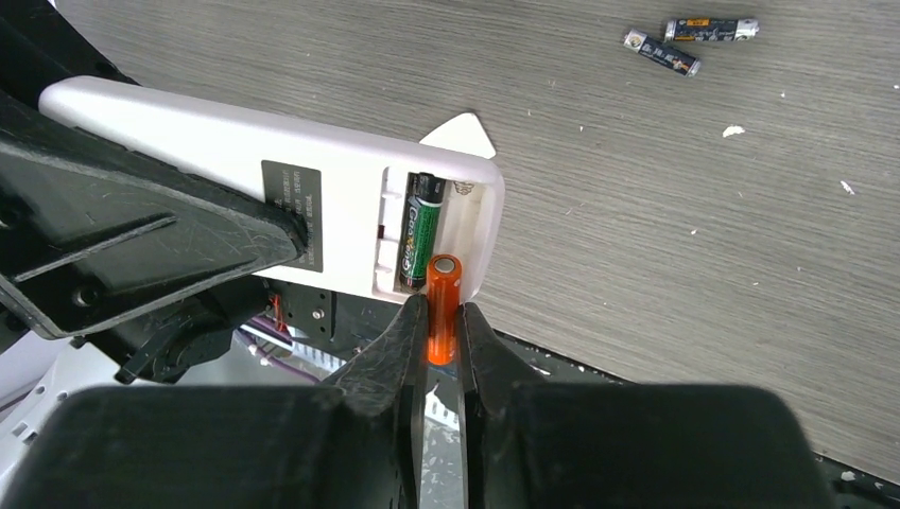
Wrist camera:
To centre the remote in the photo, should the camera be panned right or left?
Left.
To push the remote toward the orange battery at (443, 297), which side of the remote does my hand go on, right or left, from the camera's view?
Left.
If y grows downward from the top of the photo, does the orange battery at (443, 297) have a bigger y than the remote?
Yes.
